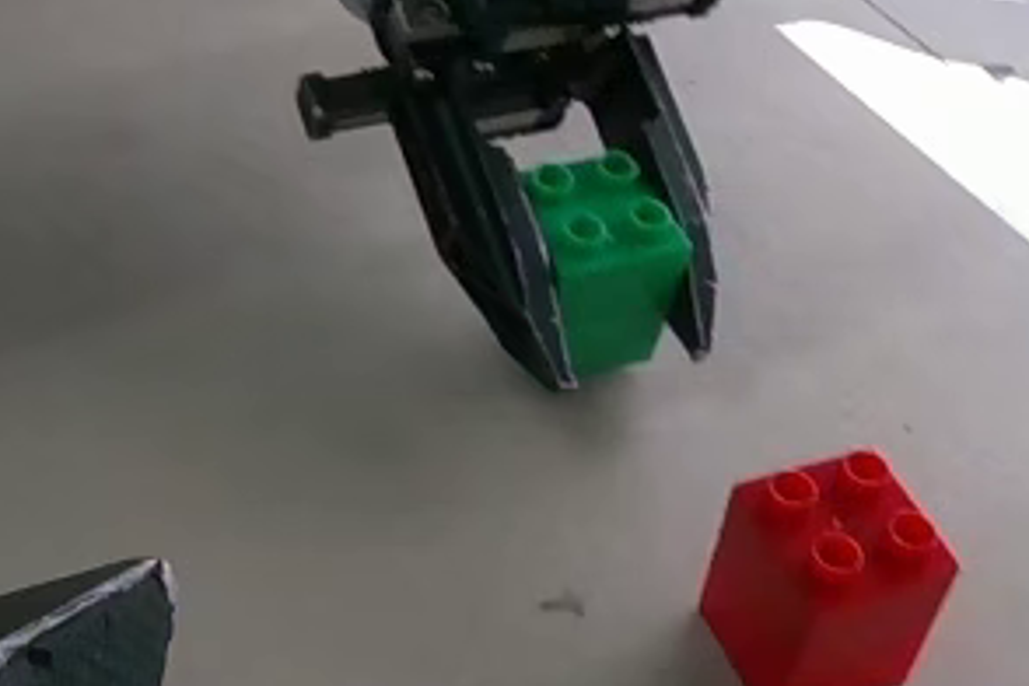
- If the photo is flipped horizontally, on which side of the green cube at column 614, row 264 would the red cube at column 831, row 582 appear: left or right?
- Left.
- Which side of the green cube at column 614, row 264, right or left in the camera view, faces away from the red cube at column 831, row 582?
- Left.
